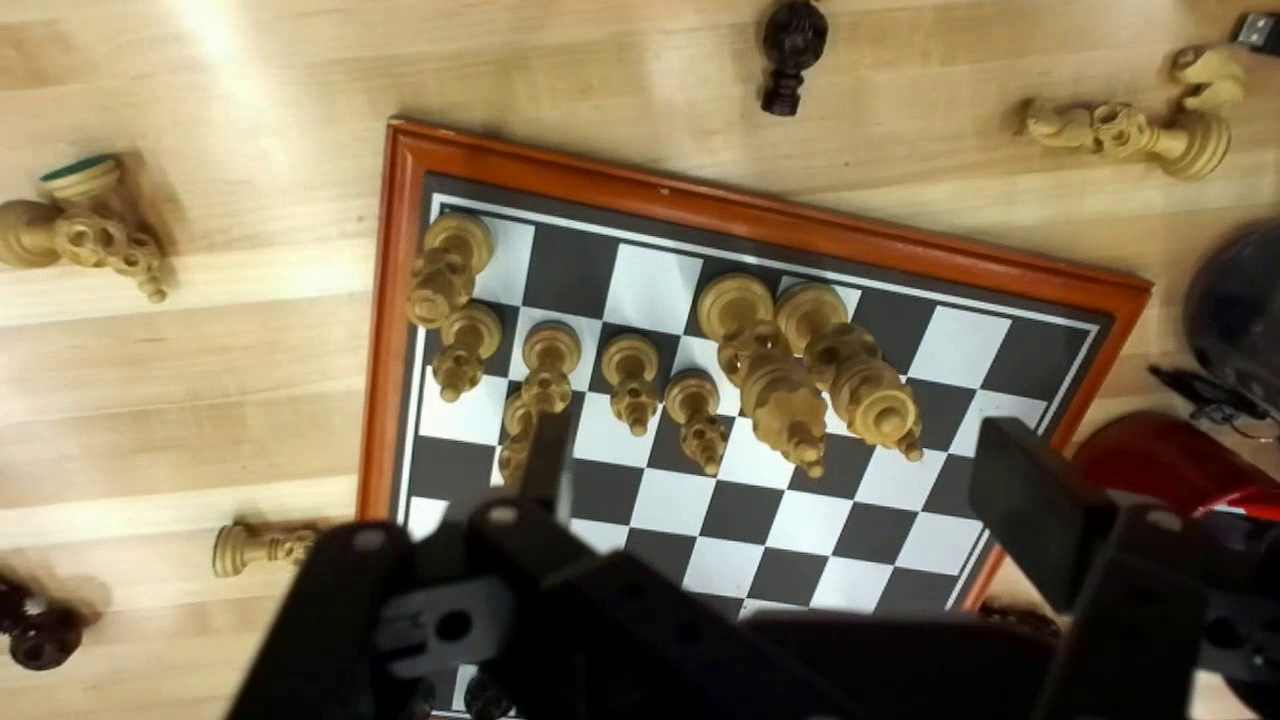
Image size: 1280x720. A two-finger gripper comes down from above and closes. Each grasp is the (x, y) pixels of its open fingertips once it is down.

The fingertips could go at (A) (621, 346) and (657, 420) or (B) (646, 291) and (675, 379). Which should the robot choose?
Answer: A

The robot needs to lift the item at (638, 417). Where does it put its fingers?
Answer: [[579, 415], [689, 369]]

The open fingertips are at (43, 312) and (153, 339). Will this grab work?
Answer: No

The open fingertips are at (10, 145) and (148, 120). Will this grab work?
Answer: No

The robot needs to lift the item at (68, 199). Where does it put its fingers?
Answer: [[81, 270], [186, 241]]

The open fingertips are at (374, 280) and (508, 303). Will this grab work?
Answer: Yes

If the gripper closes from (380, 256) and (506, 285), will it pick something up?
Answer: Yes

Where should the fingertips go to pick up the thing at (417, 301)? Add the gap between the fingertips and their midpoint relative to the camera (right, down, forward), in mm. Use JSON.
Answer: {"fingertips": [[350, 255], [532, 298]], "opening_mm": 71, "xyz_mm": [-78, -33, 290]}

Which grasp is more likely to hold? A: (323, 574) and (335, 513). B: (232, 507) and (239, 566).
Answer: B

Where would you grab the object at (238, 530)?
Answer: [[265, 570], [266, 514]]

